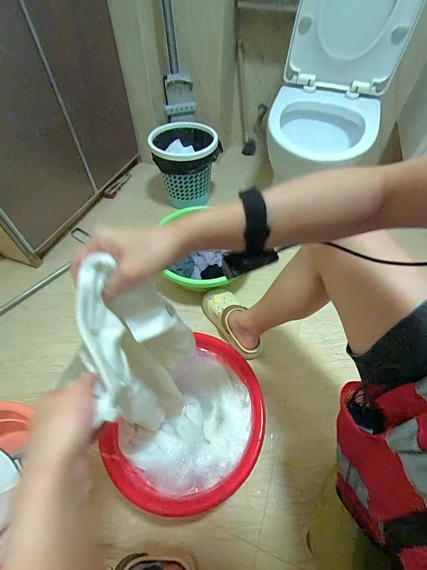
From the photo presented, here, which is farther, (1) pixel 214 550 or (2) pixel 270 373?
(2) pixel 270 373

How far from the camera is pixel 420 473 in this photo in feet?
0.799

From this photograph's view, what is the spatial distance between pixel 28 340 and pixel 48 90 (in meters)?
0.772

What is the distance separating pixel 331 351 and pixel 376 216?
2.020ft

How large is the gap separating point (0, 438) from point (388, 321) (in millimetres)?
886

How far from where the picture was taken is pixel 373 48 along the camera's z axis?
0.826 metres

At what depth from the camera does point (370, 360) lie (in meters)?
0.376

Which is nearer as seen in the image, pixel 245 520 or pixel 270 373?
pixel 245 520

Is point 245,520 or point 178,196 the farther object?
point 178,196

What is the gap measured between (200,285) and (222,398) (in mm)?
317

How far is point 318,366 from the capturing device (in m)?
0.773

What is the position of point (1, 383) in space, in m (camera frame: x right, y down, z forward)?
(-0.596, 0.276, 0.726)

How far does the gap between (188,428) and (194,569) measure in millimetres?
257

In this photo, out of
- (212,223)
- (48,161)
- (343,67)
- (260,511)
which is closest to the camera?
(212,223)

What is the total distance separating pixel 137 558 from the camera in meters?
0.486

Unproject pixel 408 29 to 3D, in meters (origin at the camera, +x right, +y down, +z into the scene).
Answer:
(0.580, -0.760, 0.768)

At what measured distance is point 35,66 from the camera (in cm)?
73.0

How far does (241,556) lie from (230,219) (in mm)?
693

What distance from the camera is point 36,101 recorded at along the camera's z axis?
0.801m

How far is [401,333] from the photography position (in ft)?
1.190

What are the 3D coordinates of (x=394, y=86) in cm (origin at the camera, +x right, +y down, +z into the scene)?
(63.2, -69.3, 89.9)

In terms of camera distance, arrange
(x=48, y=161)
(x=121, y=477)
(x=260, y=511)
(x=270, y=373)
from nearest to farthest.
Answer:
(x=121, y=477) < (x=260, y=511) < (x=270, y=373) < (x=48, y=161)

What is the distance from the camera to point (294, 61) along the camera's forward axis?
87.2cm
